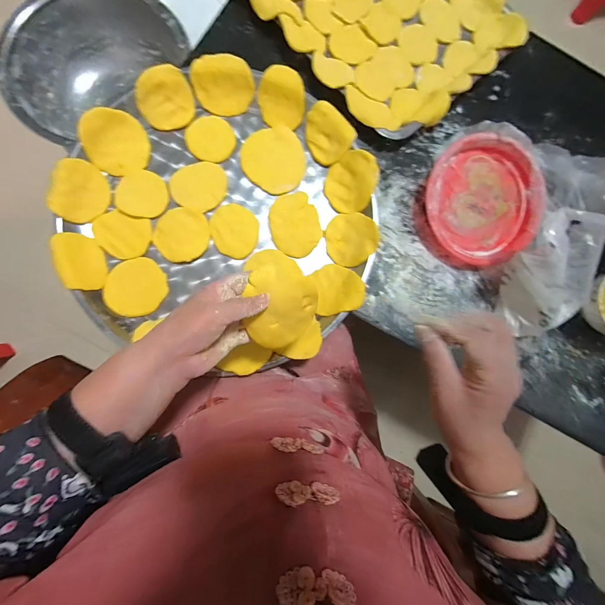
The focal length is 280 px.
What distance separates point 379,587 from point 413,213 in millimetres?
452

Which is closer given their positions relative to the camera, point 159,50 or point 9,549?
point 9,549

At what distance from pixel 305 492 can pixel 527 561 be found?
0.202 metres

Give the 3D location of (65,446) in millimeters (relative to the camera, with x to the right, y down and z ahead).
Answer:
(-181, 110, 214)

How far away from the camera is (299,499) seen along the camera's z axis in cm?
20.3

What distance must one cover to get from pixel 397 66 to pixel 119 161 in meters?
0.469

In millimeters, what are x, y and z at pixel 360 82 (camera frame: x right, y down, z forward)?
(95, -360, 460)

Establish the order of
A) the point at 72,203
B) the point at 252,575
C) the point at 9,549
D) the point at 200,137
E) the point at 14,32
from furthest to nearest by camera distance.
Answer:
1. the point at 14,32
2. the point at 200,137
3. the point at 72,203
4. the point at 9,549
5. the point at 252,575

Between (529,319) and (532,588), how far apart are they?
0.323m

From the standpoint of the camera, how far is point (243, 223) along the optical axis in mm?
426

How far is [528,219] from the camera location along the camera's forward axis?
0.457 metres

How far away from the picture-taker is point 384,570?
0.181 metres

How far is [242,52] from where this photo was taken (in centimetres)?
46.9

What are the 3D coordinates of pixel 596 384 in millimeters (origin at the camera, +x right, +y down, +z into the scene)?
(483, 135, 461)

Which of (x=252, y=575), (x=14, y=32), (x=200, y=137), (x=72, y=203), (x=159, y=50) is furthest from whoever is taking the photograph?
(x=159, y=50)

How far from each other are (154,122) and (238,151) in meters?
0.129

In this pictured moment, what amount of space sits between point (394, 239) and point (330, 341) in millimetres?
194

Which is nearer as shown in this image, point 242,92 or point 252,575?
point 252,575

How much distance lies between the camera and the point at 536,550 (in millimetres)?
231

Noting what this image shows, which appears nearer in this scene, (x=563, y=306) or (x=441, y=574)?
(x=441, y=574)

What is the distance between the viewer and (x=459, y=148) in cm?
42.5

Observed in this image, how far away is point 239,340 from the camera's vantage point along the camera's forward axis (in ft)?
1.014

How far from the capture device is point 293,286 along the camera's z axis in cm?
28.8
